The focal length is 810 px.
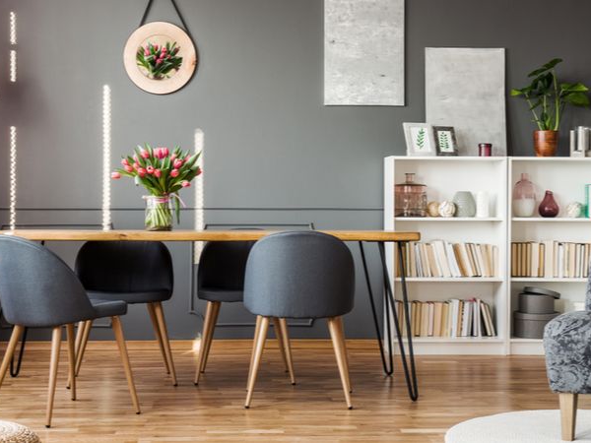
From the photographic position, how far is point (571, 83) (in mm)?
5304

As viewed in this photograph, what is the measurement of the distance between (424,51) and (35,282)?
308 centimetres

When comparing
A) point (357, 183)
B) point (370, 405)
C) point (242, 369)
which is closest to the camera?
point (370, 405)

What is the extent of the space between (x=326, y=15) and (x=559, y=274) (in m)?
2.20

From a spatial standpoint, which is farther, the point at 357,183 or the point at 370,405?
the point at 357,183

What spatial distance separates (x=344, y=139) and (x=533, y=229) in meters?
1.36

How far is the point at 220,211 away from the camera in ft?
16.8

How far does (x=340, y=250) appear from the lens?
343 centimetres

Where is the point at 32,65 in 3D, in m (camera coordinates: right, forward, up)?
(-1.65, 5.05, 0.98)

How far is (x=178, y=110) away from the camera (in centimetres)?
514

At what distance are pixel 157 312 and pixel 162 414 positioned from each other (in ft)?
2.39

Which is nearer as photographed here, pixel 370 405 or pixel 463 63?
pixel 370 405

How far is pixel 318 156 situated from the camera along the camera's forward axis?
5217 millimetres

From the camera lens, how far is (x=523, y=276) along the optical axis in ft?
16.7

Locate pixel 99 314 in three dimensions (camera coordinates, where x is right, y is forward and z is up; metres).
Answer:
(-0.80, 3.30, -0.38)

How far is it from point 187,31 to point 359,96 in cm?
117

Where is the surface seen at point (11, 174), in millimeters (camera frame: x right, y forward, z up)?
(-1780, 5049, 293)

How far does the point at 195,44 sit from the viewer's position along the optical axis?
514cm

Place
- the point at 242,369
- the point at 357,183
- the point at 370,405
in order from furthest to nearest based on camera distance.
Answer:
1. the point at 357,183
2. the point at 242,369
3. the point at 370,405

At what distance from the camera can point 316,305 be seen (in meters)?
3.42

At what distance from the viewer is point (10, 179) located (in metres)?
5.05

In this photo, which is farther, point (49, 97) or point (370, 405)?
point (49, 97)

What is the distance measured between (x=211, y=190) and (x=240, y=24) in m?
1.08
